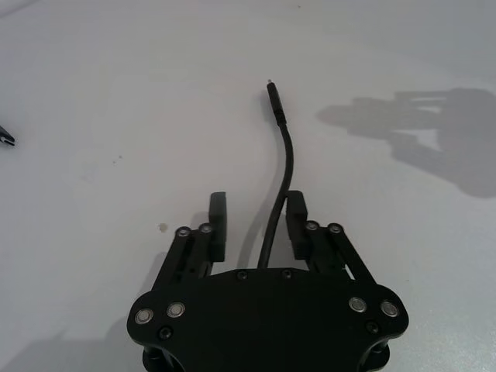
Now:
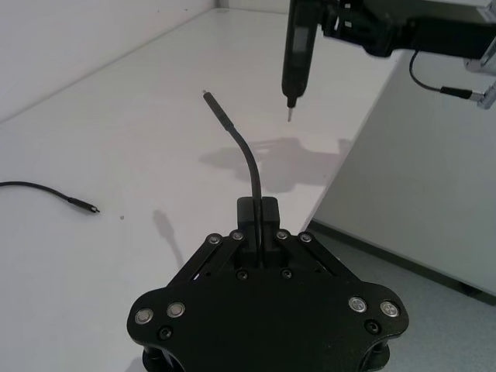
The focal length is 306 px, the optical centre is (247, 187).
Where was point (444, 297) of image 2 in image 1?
out of view
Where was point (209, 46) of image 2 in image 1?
out of view
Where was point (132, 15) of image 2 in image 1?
out of view
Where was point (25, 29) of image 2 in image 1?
out of view
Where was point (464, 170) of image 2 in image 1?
out of view
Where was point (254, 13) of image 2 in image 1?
out of view
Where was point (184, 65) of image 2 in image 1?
out of view
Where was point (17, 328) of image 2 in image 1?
out of view
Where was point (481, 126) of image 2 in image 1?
out of view
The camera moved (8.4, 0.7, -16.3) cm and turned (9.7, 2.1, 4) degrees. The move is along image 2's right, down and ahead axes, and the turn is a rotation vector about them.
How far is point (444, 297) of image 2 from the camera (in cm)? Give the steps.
Same point in image 1: out of view, so can't triangulate
Estimated depth ≈ 93.0 cm
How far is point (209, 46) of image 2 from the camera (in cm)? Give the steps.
Same point in image 1: out of view, so can't triangulate
Estimated depth ≈ 67.9 cm
